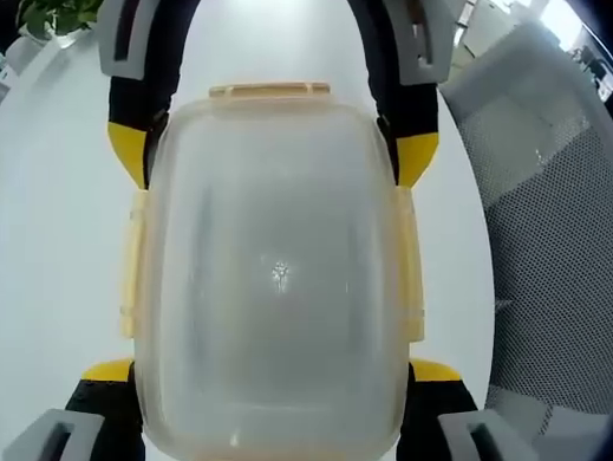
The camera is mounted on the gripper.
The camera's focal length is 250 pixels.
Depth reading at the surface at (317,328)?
Judging by eye, the surface at (317,328) is 14.6 centimeters from the camera.
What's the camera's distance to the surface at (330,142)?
The surface at (330,142) lies at roughly 17.3 centimeters from the camera.
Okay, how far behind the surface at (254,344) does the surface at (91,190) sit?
In this image, the surface at (91,190) is behind the surface at (254,344) by roughly 2.8 centimeters.
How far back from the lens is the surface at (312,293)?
The estimated depth of the surface at (312,293) from the camera is 15.0 centimeters.
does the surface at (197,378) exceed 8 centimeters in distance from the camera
Yes
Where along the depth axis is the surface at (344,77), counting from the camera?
Looking through the camera, the surface at (344,77) is about 22.1 centimeters away.
